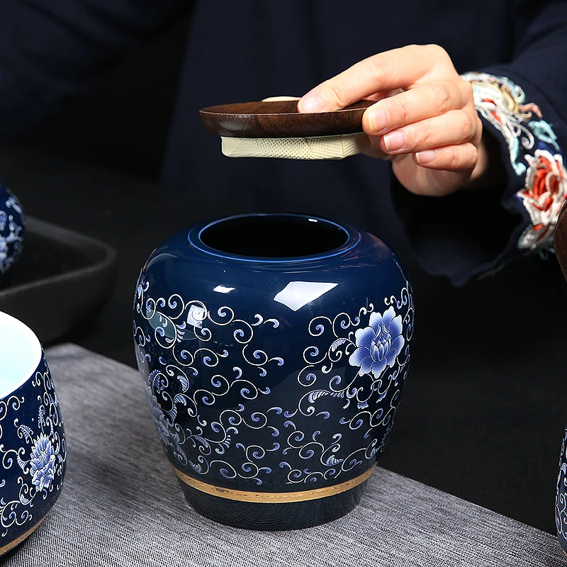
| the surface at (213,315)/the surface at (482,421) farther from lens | The surface at (482,421). |
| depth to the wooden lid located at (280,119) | 539 mm. |
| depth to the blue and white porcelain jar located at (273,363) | 538 mm. |
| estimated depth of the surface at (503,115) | 722 mm. |
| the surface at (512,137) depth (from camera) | 714 mm. |
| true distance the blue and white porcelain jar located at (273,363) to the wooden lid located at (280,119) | 110 mm. |
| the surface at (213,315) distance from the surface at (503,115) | 271 mm. |
